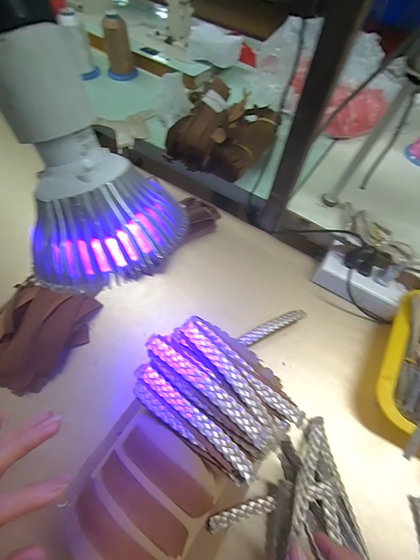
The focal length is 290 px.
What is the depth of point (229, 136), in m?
0.481
